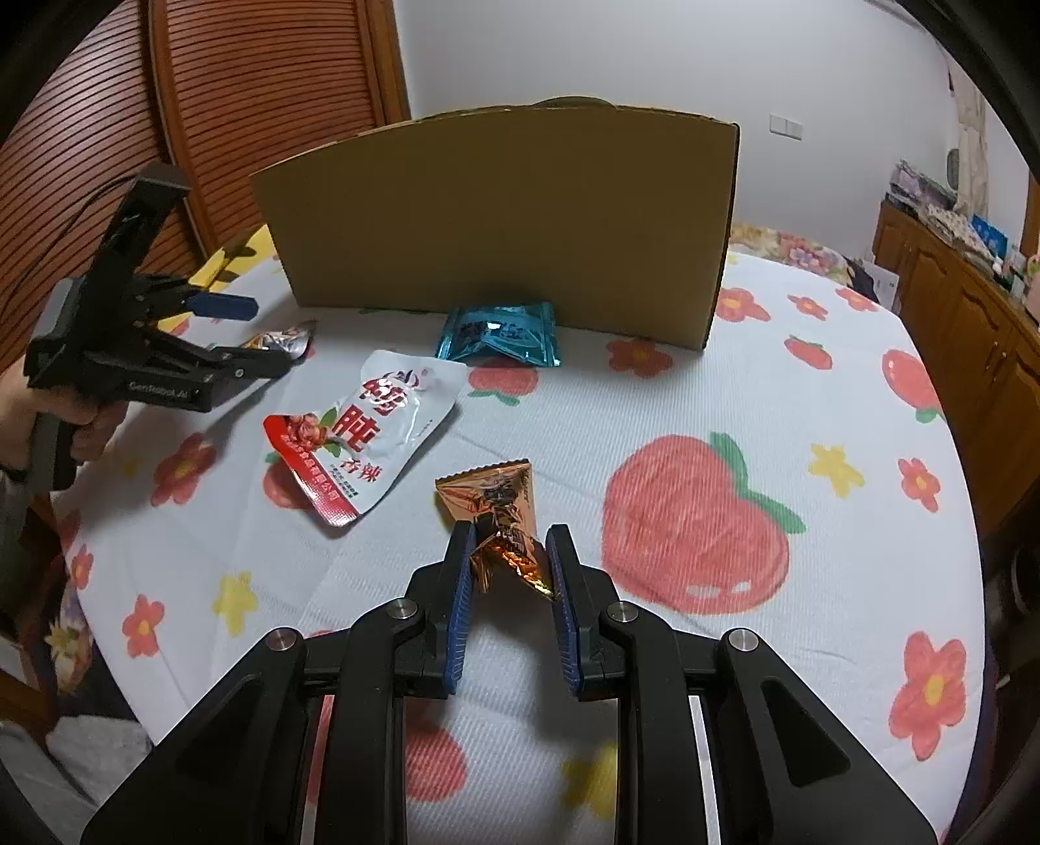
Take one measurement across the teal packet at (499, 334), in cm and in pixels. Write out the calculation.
Physical size ≈ 6.1 cm
Endpoints: (441, 334), (554, 334)
Apparent size = 554 − 441 = 113 px
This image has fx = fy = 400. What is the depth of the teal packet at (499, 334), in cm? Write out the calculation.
Distance from the camera = focal length × physical size / apparent size = 400 × 6.1 / 113 = 21.6 cm
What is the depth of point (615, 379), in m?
0.187
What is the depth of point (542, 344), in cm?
19.9
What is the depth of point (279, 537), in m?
0.140
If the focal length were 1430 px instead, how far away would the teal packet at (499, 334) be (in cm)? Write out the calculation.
Distance from the camera = focal length × physical size / apparent size = 1430 × 6.1 / 113 = 77.2 cm
